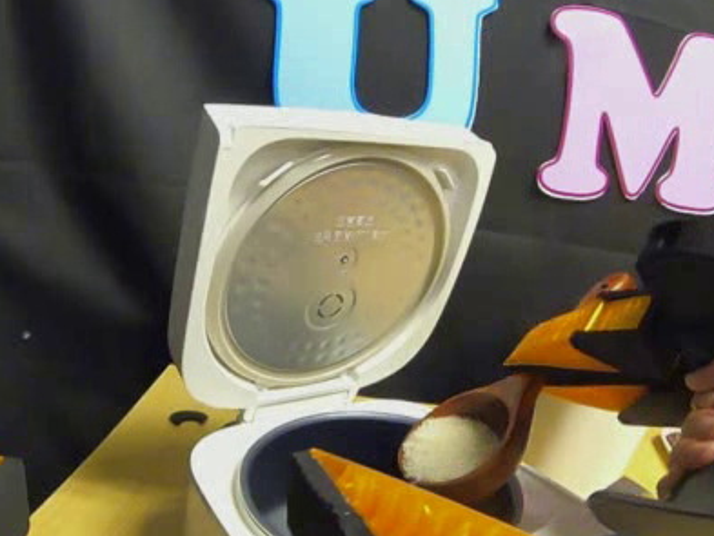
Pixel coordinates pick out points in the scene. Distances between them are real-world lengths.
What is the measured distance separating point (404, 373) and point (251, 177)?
61.3 cm

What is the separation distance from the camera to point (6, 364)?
0.812 m

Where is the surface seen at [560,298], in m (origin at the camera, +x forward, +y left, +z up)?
(0.870, -0.322, -0.060)

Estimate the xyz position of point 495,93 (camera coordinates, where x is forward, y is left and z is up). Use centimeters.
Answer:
(78.0, -21.0, 26.4)

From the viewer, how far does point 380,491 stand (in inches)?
5.27

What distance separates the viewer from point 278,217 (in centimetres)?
36.9

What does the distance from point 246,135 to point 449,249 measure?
0.227 meters

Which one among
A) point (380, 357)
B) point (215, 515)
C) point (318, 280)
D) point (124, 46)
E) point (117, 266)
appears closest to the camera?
point (215, 515)

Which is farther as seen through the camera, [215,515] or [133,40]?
[133,40]

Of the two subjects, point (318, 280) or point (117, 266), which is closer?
point (318, 280)

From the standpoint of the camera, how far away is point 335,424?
1.549ft

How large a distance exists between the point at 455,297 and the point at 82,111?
62.2 cm

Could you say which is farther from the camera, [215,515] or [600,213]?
[600,213]

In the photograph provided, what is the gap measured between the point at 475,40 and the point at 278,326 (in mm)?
571

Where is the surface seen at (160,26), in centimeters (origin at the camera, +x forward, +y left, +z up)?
(71.2, 25.7, 38.5)

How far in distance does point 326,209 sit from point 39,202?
0.581 meters

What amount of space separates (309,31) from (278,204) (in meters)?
0.489

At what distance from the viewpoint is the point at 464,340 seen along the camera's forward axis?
87.7 centimetres

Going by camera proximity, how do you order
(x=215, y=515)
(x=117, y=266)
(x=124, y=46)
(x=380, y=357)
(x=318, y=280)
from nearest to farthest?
(x=215, y=515)
(x=318, y=280)
(x=380, y=357)
(x=124, y=46)
(x=117, y=266)

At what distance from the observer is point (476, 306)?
33.95 inches

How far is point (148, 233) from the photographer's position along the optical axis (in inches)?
30.86

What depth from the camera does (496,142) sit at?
79.9 centimetres

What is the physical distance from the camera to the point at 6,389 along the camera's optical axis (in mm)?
820
